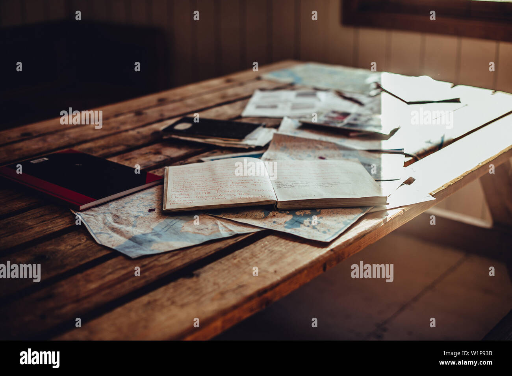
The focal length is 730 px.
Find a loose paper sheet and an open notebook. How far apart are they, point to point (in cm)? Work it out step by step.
Loose paper sheet: pixel (153, 225), depth ~ 128.6 cm
Open notebook: pixel (269, 184), depth ~ 138.1 cm
Offset across the image ~ 22.0 cm
Depth offset = 138.1 - 128.6 = 9.5 cm
Total distance = sqrt(offset across the image**2 + depth offset**2) = sqrt(22.0**2 + 9.5**2) = 24.0 cm
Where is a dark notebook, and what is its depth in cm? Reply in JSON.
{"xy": [211, 128], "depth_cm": 169.1}
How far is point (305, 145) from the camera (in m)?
1.602
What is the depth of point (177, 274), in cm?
117.2
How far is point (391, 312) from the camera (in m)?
2.069
